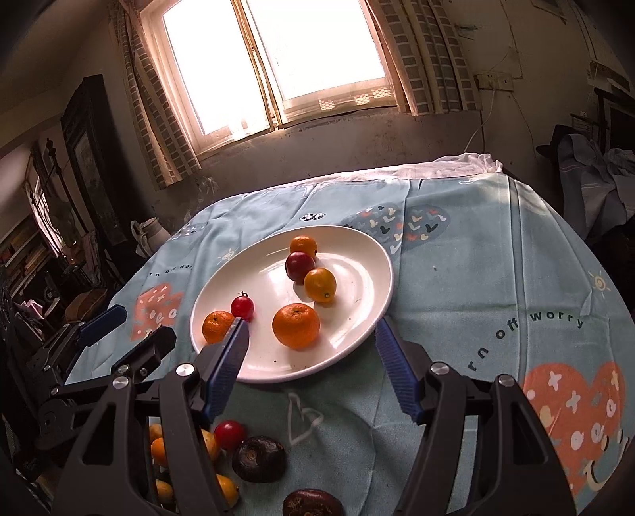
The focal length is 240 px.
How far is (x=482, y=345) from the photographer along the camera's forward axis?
169mm

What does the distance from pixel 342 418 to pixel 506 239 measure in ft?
0.924

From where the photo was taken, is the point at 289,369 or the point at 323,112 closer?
the point at 289,369

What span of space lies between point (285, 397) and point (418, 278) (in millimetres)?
191

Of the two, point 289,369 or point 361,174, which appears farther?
point 361,174

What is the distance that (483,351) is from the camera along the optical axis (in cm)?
16.4

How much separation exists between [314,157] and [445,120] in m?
0.619

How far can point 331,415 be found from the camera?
0.173 metres

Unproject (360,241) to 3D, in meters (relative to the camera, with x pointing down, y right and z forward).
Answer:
(-0.024, 0.062, 0.322)

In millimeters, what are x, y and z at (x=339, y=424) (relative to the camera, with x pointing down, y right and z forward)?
(132, 21, 164)

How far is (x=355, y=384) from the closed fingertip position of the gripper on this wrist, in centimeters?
10.1

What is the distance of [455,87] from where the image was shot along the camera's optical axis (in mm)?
602

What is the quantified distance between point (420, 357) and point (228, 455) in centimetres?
20.2

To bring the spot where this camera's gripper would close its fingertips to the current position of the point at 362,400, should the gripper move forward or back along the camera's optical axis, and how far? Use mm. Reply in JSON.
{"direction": "forward", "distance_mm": 46}

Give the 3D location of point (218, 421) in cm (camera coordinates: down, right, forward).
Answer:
(16.2, -9.6, 19.3)

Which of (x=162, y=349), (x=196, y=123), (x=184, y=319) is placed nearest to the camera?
(x=162, y=349)

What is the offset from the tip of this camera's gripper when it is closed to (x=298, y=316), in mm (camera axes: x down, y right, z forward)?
(17, -15, 98)

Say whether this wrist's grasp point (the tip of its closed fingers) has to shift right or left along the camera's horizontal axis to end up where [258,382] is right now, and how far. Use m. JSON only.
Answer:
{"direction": "left", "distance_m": 0.048}

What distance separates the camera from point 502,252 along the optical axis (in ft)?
0.758

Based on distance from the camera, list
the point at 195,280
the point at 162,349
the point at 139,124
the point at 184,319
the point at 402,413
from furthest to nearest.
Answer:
the point at 139,124 → the point at 195,280 → the point at 184,319 → the point at 402,413 → the point at 162,349

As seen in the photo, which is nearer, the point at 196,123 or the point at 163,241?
the point at 163,241

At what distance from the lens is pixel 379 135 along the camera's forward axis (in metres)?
0.928

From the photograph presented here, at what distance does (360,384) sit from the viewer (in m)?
0.190

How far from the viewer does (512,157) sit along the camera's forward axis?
30.42 inches

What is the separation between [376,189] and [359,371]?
0.388 metres

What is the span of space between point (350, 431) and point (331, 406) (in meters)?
0.029

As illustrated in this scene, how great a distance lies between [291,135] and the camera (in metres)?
1.001
